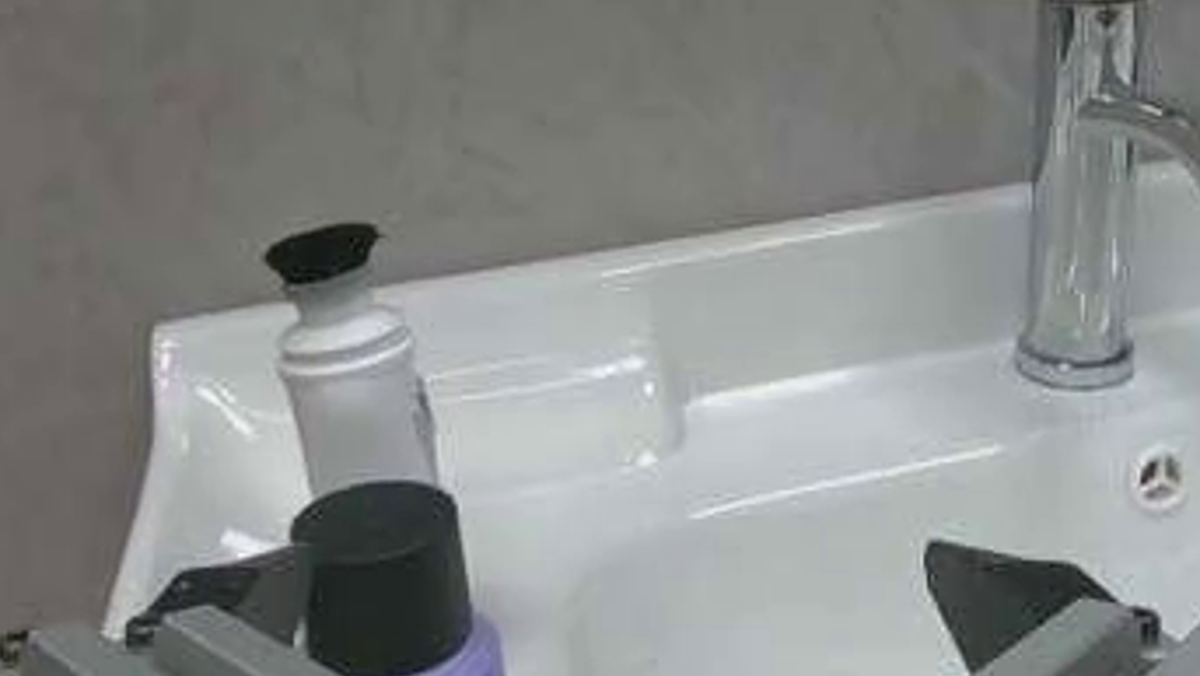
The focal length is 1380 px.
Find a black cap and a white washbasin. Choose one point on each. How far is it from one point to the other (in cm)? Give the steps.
Black cap: pixel (309, 257), depth: about 38.4 cm
White washbasin: pixel (711, 439), depth: about 58.3 cm
Offset in the image plane: about 15.5 cm
Depth offset = 58.3 - 38.4 = 19.9 cm
Total distance = sqrt(offset in the image plane^2 + depth offset^2) = sqrt(15.5^2 + 19.9^2) = 25.2 cm
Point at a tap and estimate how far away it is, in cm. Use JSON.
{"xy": [1093, 106], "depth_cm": 55.0}
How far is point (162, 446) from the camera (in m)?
0.526
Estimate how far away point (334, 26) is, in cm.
57.5
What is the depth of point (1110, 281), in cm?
58.6
